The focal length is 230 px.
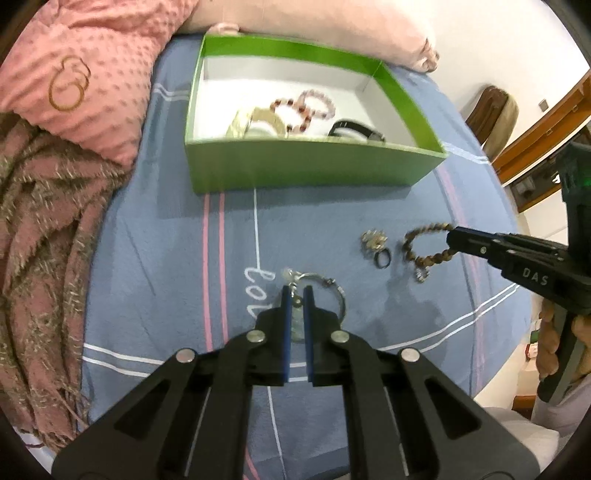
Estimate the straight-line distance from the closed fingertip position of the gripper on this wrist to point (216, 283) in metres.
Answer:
0.078

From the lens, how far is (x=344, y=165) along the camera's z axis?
0.667ft

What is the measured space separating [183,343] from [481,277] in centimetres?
40.4

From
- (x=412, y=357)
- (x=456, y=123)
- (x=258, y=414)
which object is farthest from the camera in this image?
(x=456, y=123)

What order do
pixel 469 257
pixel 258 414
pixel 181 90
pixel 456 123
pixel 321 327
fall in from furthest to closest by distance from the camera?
pixel 456 123, pixel 469 257, pixel 181 90, pixel 258 414, pixel 321 327

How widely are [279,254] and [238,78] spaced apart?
0.261 metres

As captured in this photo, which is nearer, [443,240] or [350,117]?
[443,240]

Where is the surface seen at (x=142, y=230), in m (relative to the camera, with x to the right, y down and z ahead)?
(-0.136, -0.004, 0.170)

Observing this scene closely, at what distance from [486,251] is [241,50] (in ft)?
1.161

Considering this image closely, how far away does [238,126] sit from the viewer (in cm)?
18.9

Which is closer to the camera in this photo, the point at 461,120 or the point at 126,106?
the point at 126,106

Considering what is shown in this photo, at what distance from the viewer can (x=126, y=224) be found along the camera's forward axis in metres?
0.166

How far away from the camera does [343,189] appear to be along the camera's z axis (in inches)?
9.60

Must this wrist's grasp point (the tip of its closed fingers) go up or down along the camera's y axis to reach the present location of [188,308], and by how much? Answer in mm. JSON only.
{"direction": "down", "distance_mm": 24}

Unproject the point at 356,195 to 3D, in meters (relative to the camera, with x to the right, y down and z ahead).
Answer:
(0.069, -0.045, 0.246)

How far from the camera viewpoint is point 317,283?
19.9 centimetres

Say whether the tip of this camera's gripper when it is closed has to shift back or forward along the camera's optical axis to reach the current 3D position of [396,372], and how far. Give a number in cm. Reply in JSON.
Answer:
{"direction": "back", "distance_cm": 6.8}

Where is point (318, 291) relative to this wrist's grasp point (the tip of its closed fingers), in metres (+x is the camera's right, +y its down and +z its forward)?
(0.020, 0.015, 0.066)

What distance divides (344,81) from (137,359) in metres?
0.449

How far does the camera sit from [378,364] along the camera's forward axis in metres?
0.062

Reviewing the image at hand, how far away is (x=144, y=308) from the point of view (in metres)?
0.150

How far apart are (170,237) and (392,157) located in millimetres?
222

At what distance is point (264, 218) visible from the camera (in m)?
0.207

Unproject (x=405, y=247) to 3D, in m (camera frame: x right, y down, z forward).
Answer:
(0.125, 0.014, 0.238)

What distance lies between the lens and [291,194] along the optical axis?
0.733 feet

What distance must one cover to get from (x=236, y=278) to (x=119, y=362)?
0.134m

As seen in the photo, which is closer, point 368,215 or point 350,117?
point 368,215
